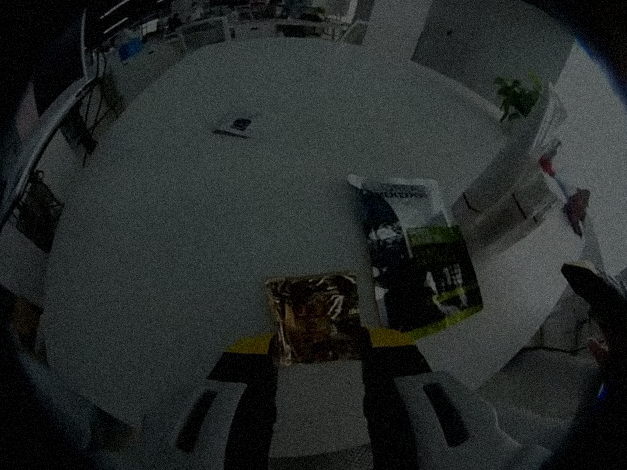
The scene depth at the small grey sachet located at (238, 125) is 22 cm.
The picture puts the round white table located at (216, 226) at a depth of 16 cm.
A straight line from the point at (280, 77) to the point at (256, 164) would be 27 cm long.
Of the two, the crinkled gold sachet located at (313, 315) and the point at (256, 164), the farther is the point at (256, 164).
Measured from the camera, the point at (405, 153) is 24 cm away.
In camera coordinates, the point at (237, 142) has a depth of 21 cm.
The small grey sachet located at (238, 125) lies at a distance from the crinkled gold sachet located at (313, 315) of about 24 cm.
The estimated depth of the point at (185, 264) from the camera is 14 cm.
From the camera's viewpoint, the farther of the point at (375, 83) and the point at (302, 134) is the point at (375, 83).
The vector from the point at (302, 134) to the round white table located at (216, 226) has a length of 15 cm.
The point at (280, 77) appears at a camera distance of 32 cm.
